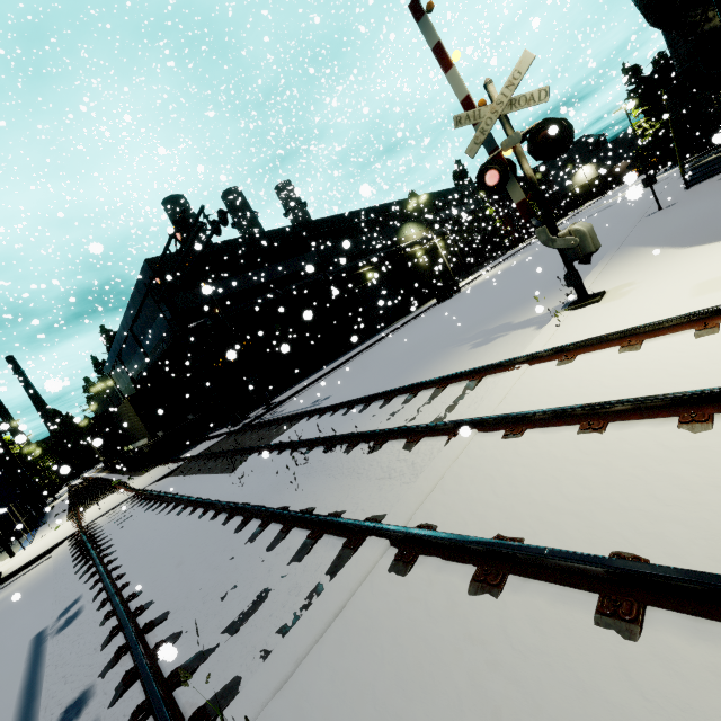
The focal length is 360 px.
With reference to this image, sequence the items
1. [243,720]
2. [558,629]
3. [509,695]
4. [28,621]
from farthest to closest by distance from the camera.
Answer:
[28,621], [243,720], [558,629], [509,695]

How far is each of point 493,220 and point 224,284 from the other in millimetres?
53146

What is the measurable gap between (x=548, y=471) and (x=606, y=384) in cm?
168

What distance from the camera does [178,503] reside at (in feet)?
32.4

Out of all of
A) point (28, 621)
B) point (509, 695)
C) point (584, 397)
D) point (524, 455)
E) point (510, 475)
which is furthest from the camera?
point (28, 621)

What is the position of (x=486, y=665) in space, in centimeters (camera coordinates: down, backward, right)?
(177, -209, 73)

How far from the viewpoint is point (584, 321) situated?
6.93m

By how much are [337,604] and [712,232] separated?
11.0 meters

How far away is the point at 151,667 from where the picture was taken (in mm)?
3580

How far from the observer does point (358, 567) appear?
339cm

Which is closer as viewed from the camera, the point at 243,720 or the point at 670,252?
the point at 243,720

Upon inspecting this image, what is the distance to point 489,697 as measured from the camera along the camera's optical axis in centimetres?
192

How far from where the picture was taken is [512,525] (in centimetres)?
299

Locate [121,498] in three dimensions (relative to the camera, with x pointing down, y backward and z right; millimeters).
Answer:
(6074, -15867, -10537)

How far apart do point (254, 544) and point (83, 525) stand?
43.2 ft

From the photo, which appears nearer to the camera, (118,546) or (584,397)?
(584,397)

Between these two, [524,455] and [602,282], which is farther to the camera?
[602,282]

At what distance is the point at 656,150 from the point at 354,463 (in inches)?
2495

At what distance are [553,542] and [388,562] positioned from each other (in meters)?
1.45

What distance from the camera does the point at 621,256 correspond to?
35.7ft

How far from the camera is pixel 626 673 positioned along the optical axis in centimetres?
174

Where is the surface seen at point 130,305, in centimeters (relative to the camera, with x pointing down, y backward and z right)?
(-402, -2653, -1696)

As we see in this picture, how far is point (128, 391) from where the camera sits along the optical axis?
4062 centimetres
